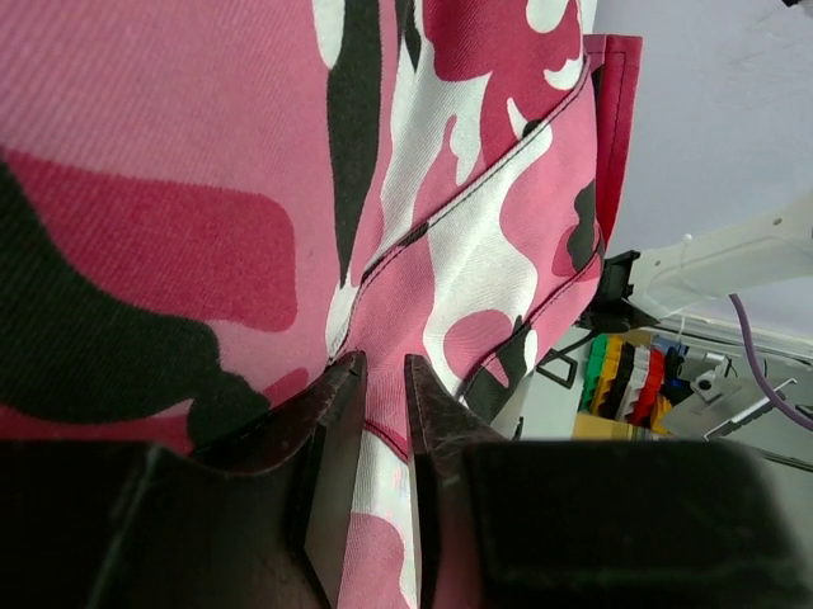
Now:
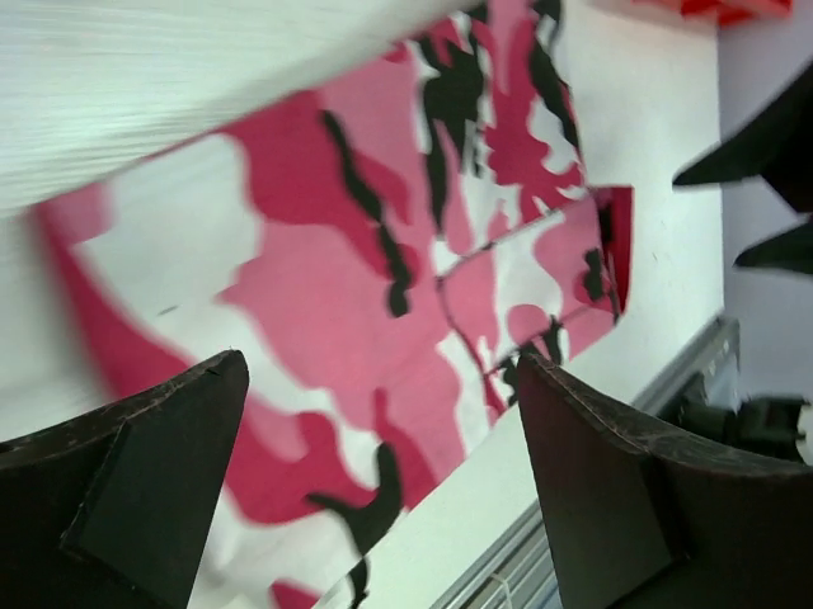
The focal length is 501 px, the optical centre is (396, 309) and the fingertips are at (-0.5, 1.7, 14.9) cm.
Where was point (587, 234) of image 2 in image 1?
[583, 158]
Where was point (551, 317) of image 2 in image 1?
[518, 320]
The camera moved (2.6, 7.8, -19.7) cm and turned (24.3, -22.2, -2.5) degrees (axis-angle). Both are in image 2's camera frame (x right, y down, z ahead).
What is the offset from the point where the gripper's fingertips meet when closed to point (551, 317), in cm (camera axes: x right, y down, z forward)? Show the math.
In image 1: (518, 320)
Lens distortion: small
With the camera's turn undone = (518, 320) rotated by (-24.3, 22.2, 2.5) degrees = (789, 593)
Disparity in y = 593 − 317 = 276 px
Pixels from centre = 593 − 309 = 284 px
Depth = (focal length × move down − pixels from centre × move ahead) / disparity = (501 × 7.8 − 284 × (-19.7)) / 276 = (3907.8 − (-5594.8)) / 276 = 9502.6 / 276 = 34.4 cm
Right of the camera = (x − centre x) × depth / focal length = (551 − 396) × 34.4 / 501 = 10.6 cm
Down from the camera = (y − centre y) × depth / focal length = (317 − 309) × 34.4 / 501 = 0.5 cm
From the fingertips = (right, down, depth) − fingertips = (10.6, 0.5, 34.4) − (-0.5, 1.7, 14.9) = (11.1, -1.2, 19.5) cm
If I closed now, would that point be between the fingertips? no
